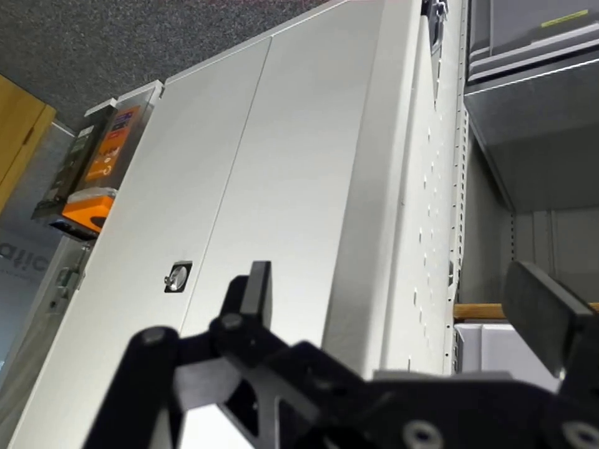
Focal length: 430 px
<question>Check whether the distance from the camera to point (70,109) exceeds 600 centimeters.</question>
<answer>No.</answer>
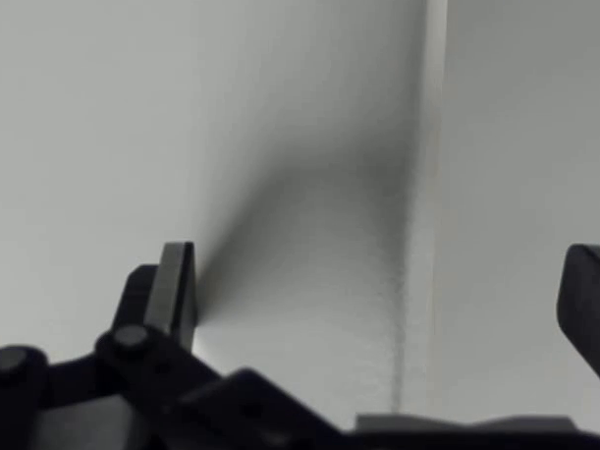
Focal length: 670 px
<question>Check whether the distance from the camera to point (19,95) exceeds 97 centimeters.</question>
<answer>No.</answer>
